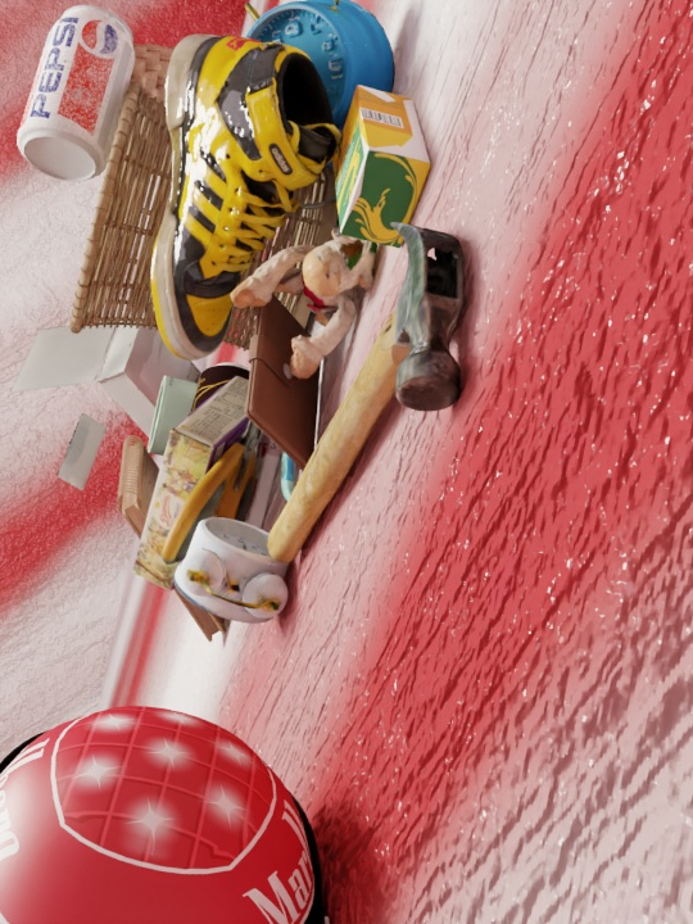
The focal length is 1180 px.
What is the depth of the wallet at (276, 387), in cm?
87.9
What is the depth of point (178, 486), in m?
1.00
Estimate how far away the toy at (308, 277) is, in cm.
83.0
